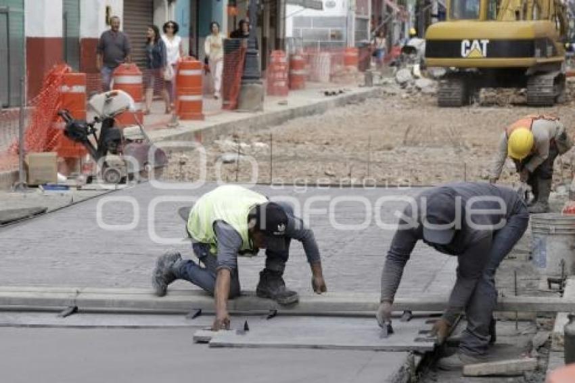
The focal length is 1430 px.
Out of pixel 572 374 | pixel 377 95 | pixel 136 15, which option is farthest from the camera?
pixel 377 95

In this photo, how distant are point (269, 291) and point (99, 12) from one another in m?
22.4

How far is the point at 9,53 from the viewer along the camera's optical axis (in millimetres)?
26609

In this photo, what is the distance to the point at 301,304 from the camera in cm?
935

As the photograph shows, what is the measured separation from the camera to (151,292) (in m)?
9.73

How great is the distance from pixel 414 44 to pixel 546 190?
46.4 m

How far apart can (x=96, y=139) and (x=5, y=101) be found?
8.83 meters

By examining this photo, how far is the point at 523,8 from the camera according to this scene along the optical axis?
115 ft

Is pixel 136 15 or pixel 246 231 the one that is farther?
pixel 136 15

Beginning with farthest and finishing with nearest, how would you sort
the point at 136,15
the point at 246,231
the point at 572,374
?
the point at 136,15, the point at 246,231, the point at 572,374

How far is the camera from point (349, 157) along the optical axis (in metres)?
21.4

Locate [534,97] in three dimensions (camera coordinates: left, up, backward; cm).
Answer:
(-597, 227, -3453)

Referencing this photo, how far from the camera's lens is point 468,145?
23375 mm

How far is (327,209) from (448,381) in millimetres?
6935

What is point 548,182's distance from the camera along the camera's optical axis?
14.4 m

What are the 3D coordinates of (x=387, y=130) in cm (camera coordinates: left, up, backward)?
(-189, 115, -2706)

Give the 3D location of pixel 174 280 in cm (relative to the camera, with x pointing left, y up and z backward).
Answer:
(77, -61, -973)

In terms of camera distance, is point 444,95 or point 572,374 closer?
point 572,374

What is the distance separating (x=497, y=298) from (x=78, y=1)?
23215mm

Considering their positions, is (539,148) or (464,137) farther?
(464,137)

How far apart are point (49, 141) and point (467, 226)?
10.8m

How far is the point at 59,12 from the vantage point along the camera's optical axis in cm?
2900

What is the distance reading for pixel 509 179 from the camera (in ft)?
59.1
